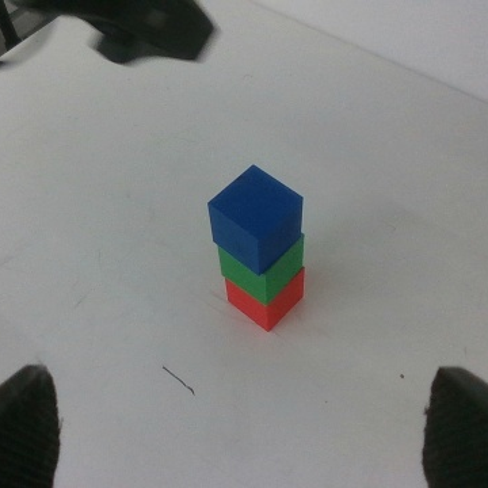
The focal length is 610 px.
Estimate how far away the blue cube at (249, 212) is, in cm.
46.4
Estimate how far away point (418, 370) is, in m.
0.508
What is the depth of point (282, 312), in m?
0.540
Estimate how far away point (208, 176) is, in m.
0.653
